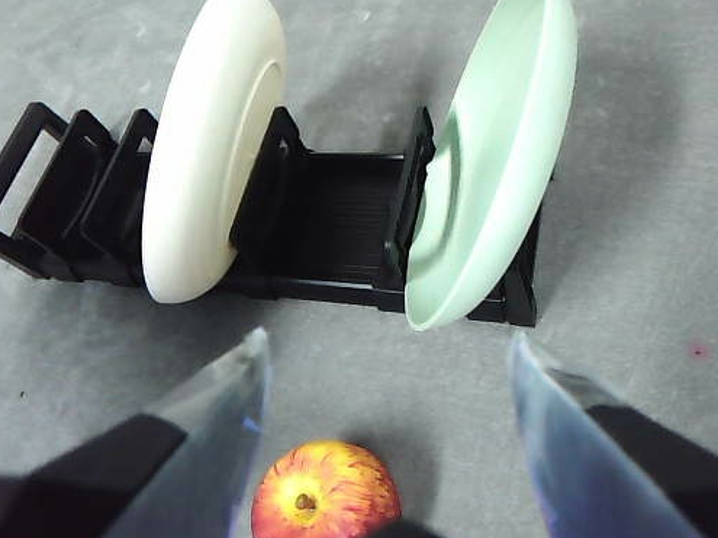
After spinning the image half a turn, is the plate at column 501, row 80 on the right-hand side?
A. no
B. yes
A
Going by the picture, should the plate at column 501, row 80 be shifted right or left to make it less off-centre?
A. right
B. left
B
